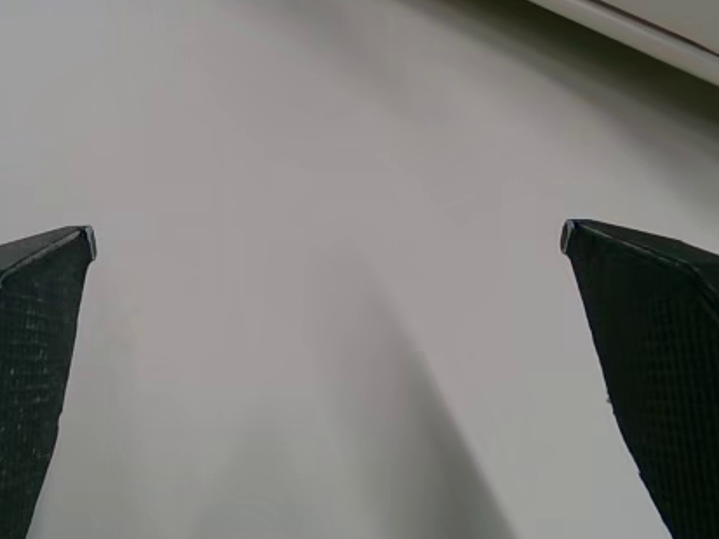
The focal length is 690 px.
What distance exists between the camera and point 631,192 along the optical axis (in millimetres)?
203

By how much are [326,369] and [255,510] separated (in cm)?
3.2

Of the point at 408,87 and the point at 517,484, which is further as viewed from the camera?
the point at 408,87

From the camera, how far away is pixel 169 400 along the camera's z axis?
0.128 meters

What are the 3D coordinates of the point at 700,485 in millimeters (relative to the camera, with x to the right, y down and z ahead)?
(35, 22, 76)

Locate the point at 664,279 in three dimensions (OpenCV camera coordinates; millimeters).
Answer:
(34, 1, 81)

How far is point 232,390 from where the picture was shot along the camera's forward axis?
0.132 m

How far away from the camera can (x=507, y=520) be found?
4.75 inches

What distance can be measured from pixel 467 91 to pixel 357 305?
0.113 m

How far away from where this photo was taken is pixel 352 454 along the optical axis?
0.415 feet

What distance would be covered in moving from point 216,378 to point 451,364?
0.047 meters

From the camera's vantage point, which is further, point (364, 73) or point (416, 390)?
point (364, 73)

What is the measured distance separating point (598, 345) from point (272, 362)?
0.064 m

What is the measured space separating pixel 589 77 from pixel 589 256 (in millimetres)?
174

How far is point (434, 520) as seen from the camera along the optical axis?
0.394 feet

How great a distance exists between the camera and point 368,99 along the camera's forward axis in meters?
0.222

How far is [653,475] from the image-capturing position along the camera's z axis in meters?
0.084

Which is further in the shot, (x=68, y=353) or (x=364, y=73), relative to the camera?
(x=364, y=73)

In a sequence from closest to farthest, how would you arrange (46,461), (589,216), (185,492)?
1. (46,461)
2. (185,492)
3. (589,216)

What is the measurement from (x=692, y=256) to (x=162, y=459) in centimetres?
8.8

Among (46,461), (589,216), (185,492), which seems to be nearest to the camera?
(46,461)

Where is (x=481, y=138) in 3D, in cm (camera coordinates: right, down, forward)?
(3.7, -4.1, 21.4)

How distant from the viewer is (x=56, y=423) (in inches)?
3.35
